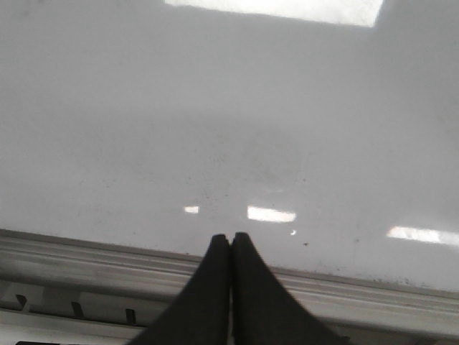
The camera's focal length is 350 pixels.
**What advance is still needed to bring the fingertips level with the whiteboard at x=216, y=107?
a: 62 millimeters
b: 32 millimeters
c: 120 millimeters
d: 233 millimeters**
a: 62 millimeters

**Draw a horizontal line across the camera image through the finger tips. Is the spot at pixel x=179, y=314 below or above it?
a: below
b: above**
a: below

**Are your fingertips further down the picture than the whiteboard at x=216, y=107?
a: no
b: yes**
b: yes

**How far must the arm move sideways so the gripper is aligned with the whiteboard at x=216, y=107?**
Left by 7 millimeters.

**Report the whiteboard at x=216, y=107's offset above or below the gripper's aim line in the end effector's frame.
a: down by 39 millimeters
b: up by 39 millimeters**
b: up by 39 millimeters

